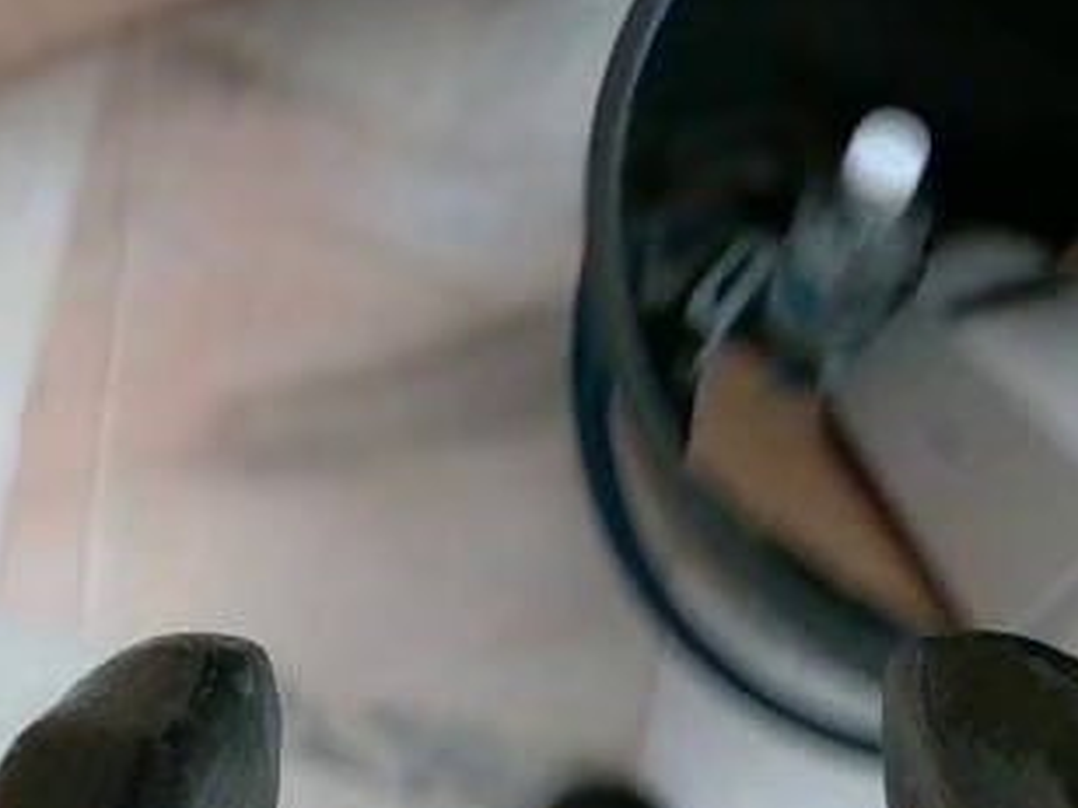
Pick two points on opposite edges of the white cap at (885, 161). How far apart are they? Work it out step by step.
True span ≈ 3.6 cm
Edges: (870, 208), (902, 112)
Apparent span = sqrt((902 - 870)^2 + (208 - 112)^2) = 101 px
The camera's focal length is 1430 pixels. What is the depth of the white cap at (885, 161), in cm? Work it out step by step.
Depth = focal length * true span / apparent span = 1430 * 3.6 / 101 = 51.0 cm
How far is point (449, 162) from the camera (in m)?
0.661
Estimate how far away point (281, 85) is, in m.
0.671
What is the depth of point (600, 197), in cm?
37.9
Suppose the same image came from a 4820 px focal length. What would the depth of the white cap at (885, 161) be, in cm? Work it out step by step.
Depth = focal length * true span / apparent span = 4820 * 3.6 / 101 = 171.8 cm
